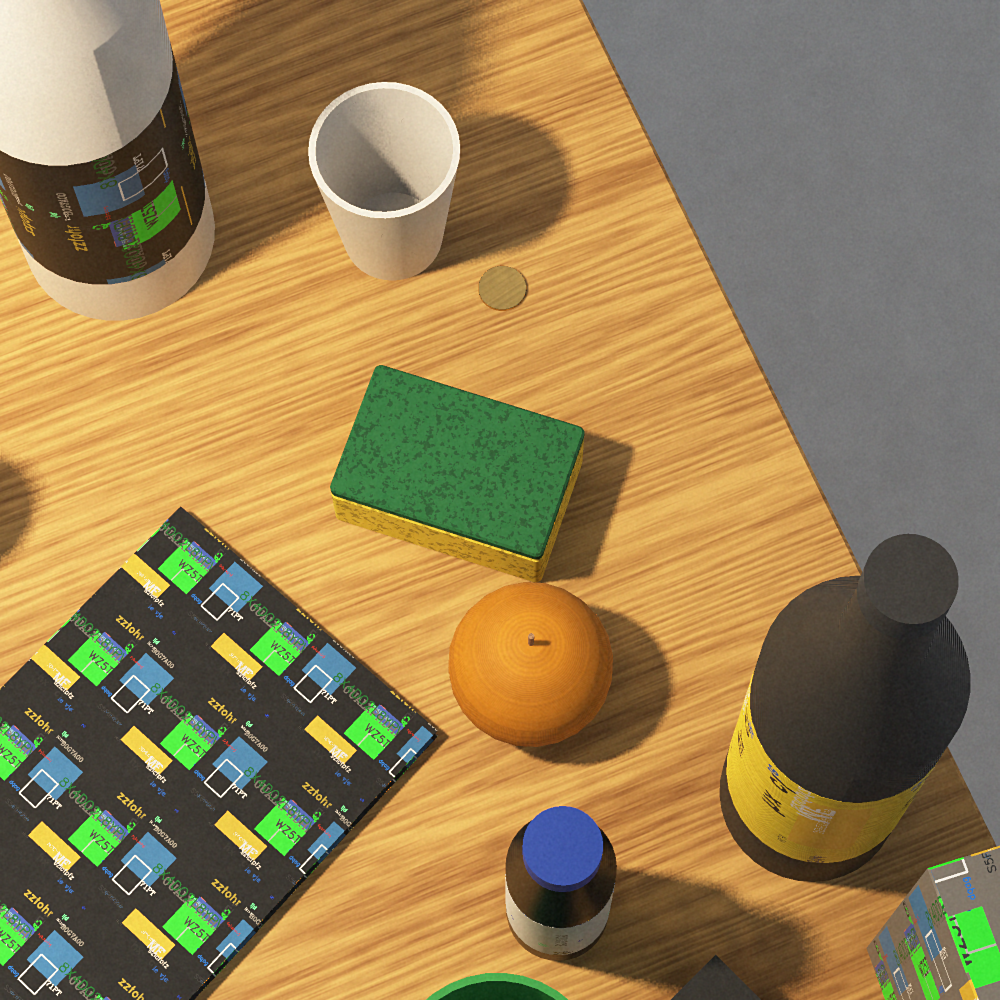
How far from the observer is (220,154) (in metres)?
1.198

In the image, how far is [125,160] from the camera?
103.7 cm

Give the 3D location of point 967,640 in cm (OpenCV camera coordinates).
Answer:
(33.8, 10.2, 185.8)

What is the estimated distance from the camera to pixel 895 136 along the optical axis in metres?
1.994

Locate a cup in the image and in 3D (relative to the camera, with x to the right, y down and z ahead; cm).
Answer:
[386,172], at (-5.2, -14.9, 117.2)

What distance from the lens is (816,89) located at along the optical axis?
2.008 m

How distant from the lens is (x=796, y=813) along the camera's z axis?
3.211ft

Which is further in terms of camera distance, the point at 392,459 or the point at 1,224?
the point at 1,224

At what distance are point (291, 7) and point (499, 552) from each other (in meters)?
0.301

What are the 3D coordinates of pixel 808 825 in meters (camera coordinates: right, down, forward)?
(0.119, 0.125, 0.987)

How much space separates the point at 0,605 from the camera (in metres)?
1.126

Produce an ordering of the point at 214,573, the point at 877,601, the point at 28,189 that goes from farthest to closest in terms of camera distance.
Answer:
the point at 214,573, the point at 28,189, the point at 877,601

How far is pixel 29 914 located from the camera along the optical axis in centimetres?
107.0

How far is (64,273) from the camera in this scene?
1.129m

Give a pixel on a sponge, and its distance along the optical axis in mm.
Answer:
(457,473), 1103 mm

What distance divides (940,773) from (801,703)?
22.3 cm

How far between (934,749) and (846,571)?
0.229 meters

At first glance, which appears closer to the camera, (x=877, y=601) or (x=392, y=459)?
(x=877, y=601)

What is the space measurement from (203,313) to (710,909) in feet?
1.159
